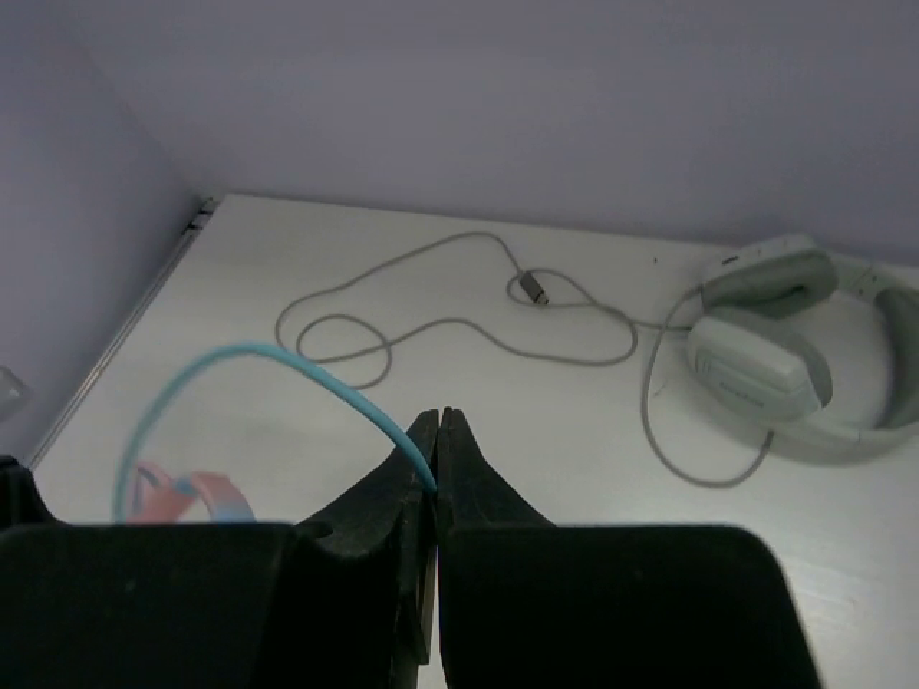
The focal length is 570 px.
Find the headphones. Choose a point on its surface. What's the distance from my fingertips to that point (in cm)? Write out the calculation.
Where the fingertips would meet: at (442, 422), depth ≈ 14.9 cm
Headphones: at (761, 366), depth ≈ 43.9 cm
Forward = object depth - fingertip depth = 43.9 - 14.9 = 29.0 cm
Right of the fingertips ≈ 23.8 cm
Down from the fingertips ≈ -0.5 cm
Straight-line distance = √(forward² + right² + down²) = √(29.0² + 23.8² + (-0.5)²) = 37.5 cm
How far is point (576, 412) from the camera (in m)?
0.544
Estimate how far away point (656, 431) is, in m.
0.518
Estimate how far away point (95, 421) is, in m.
0.663
